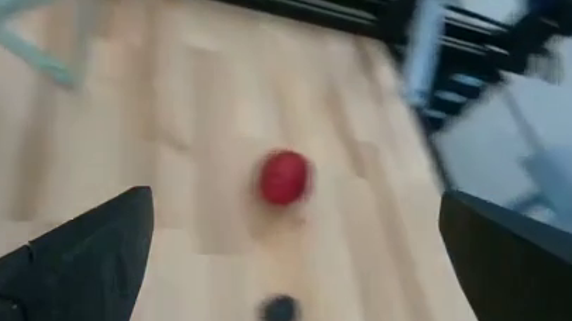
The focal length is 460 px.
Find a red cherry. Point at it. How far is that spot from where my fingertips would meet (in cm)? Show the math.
Where the fingertips would meet: at (299, 207), depth ≈ 11.0 cm
Red cherry: at (283, 172), depth ≈ 36.2 cm
Ahead = object depth - fingertip depth = 36.2 - 11.0 = 25.2 cm
Right of the fingertips ≈ 1.1 cm
Down from the fingertips ≈ 1.6 cm
Total distance = sqrt(ahead^2 + right^2 + down^2) = sqrt(25.2^2 + 1.1^2 + 1.6^2) = 25.3 cm
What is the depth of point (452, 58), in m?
0.66
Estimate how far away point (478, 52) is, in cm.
66.3
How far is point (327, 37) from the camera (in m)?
0.57
